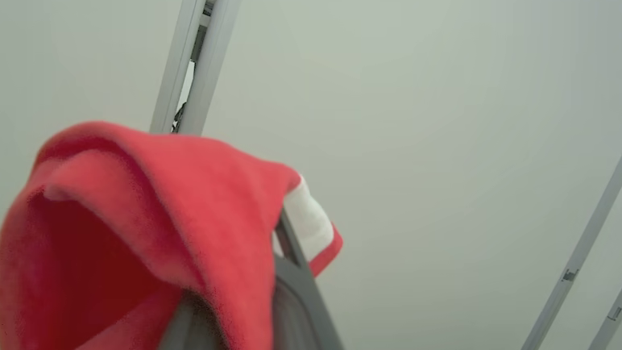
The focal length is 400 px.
distance camera the spot at pixel x=620, y=29
(in centimetres) -> 91.7cm.
How far is the spot at pixel x=491, y=60 from me, looking through this camera in centimetres? -> 79.2cm.
Estimate the distance from the camera to the spot at pixel x=495, y=349. (in centimetres) -> 114.8cm.
